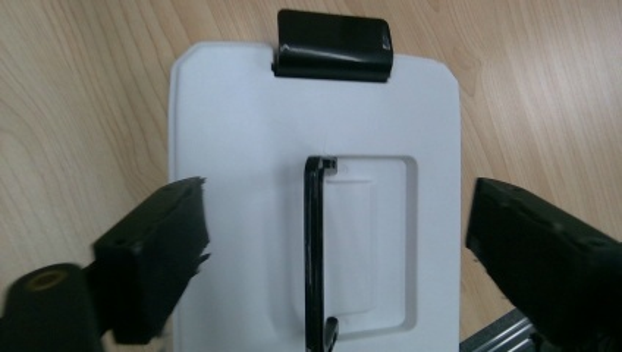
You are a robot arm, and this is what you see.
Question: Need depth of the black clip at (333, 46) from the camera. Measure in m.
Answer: 0.172 meters

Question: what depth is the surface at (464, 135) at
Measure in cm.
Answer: 23.4 centimeters

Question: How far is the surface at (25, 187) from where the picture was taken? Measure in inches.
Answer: 6.8 inches

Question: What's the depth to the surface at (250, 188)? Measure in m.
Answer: 0.174 meters

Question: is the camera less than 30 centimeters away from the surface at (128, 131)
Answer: yes

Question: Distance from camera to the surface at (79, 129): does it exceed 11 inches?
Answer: no

